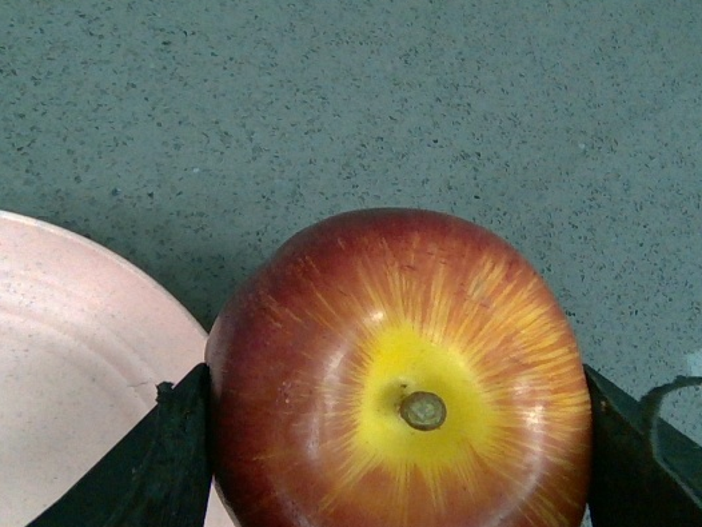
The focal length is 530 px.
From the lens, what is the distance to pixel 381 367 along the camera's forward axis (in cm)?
8.3

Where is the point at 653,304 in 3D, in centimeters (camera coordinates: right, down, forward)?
(16.4, 2.2, 28.9)

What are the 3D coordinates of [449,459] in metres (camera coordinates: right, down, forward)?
(0.015, 0.030, 0.080)

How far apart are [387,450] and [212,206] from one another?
0.566 ft

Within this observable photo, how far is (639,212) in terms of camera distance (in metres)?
0.309

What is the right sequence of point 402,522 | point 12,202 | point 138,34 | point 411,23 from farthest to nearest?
point 411,23 > point 138,34 > point 12,202 > point 402,522

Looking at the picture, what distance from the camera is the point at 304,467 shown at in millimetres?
78

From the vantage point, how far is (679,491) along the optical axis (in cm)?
7.0

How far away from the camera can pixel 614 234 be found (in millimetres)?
297

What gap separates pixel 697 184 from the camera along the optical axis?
33.2cm

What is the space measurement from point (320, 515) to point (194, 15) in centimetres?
25.4

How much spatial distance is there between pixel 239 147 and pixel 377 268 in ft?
0.577

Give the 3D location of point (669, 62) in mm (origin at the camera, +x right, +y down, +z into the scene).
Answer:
(212, -134, 363)

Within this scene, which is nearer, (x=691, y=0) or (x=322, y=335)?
(x=322, y=335)

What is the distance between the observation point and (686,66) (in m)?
0.367

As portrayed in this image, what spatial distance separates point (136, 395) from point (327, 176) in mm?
129

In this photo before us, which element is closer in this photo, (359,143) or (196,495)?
(196,495)

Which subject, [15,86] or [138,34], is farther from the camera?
[138,34]

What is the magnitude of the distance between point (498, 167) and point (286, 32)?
0.429ft

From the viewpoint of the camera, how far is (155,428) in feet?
0.252

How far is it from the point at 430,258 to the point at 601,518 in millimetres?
52

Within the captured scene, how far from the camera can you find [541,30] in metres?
0.336

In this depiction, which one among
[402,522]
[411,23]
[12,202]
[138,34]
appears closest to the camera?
[402,522]
